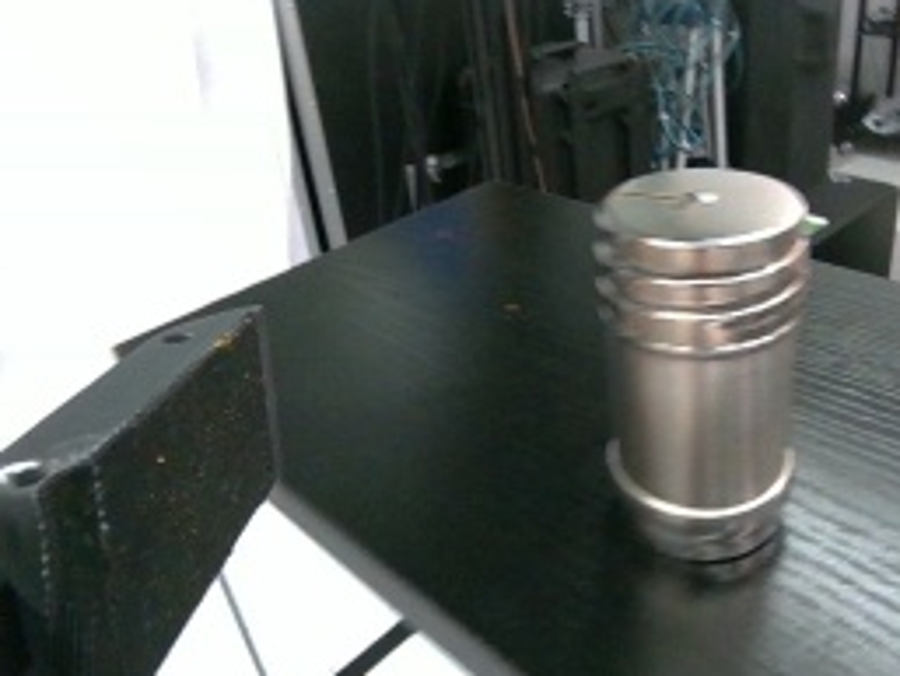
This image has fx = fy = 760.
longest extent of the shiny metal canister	8.5 cm
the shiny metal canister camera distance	13.7 cm
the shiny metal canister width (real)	3.6 cm
